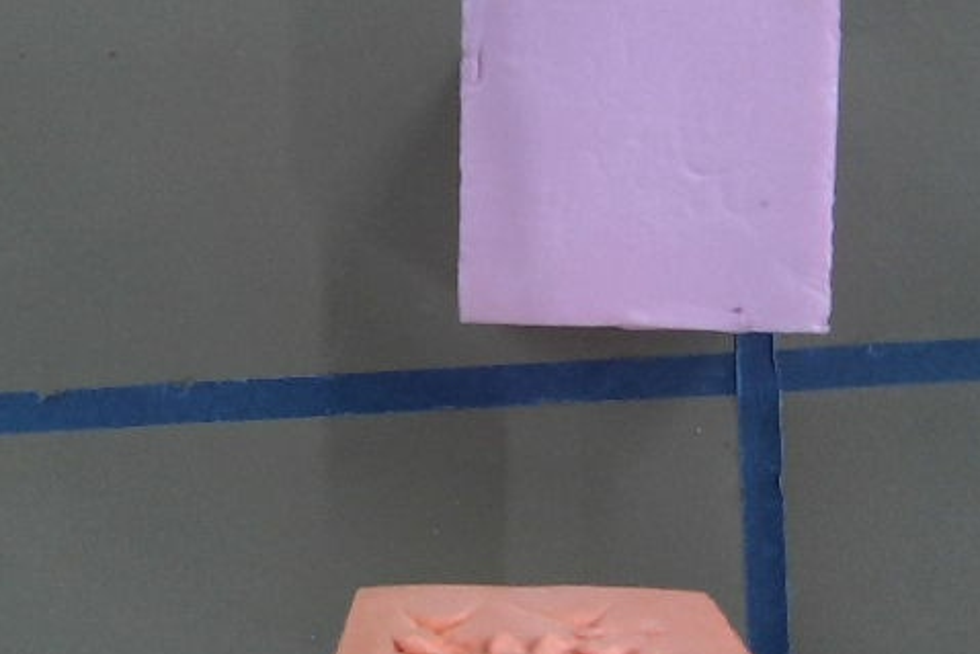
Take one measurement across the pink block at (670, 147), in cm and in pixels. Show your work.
Actual size: about 6.1 cm
Edge pixels: (461, 145), (832, 149)
Size in pixels = sqrt((832 - 461)^2 + (149 - 145)^2) = 371 px
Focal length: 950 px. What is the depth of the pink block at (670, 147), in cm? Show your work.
Distance = focal length * actual size / size in pixels = 950 * 6.1 / 371 = 15.6 cm
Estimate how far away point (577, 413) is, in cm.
22.0
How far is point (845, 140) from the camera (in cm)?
21.5
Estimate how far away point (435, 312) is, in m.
0.220
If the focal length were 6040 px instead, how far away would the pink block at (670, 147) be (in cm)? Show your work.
Distance = focal length * actual size / size in pixels = 6040 * 6.1 / 371 = 99.3 cm
